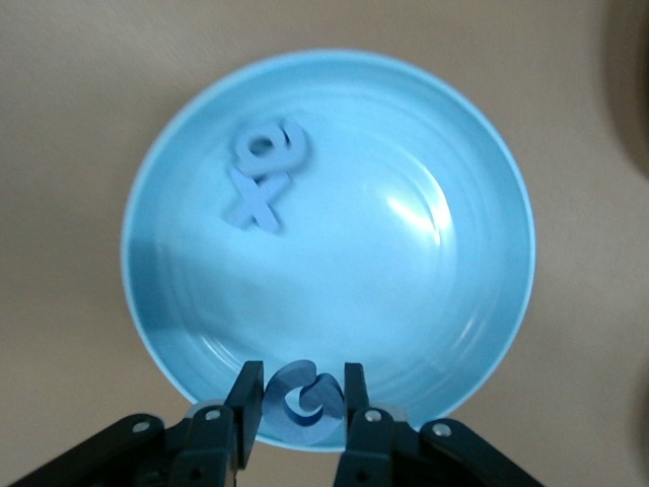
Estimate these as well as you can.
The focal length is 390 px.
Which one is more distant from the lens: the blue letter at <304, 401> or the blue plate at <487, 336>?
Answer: the blue plate
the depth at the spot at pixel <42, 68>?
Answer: 7.4 inches
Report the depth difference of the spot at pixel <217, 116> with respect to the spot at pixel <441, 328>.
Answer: -1.6 inches
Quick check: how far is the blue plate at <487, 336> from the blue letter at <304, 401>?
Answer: 4.3 inches
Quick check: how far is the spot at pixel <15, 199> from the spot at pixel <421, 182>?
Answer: 8.2 inches
